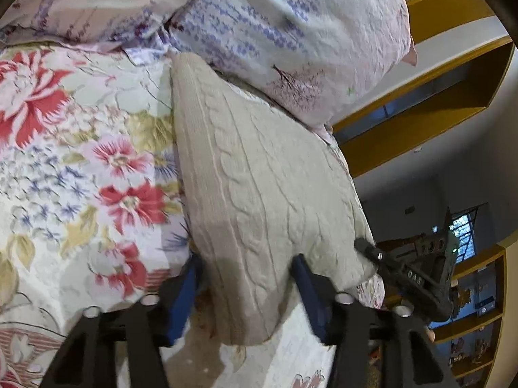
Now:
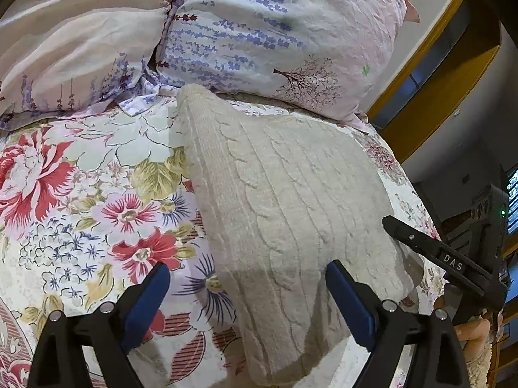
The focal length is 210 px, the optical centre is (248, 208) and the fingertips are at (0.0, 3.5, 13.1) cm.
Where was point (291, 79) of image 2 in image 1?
[283, 78]
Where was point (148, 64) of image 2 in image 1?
[166, 22]
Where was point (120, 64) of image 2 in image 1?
[146, 11]
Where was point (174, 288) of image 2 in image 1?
[159, 242]
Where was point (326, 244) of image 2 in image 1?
[292, 229]
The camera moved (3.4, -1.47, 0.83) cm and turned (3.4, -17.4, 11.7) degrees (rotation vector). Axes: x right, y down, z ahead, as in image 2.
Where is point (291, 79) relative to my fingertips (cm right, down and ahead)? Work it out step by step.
In image 1: (283, 78)
Lens distortion: too large to triangulate
Estimated depth ≈ 25.9 cm
Right of the camera ≈ 6.3 cm
Down from the camera ≈ -18.8 cm
From the fingertips = (right, down, depth) - fingertips = (6.3, -18.8, 25.9) - (0.0, 3.5, 13.1) = (6.3, -22.3, 12.8) cm
Between the fingers? no
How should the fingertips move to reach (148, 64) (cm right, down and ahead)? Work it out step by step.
In image 1: (166, 22)
Lens distortion: too large to triangulate
Estimated depth ≈ 18.6 cm
Right of the camera ≈ -12.0 cm
Down from the camera ≈ -17.4 cm
From the fingertips = (right, down, depth) - fingertips = (-12.0, -17.4, 18.6) - (0.0, 3.5, 13.1) = (-12.0, -20.9, 5.5) cm
Between the fingers? no
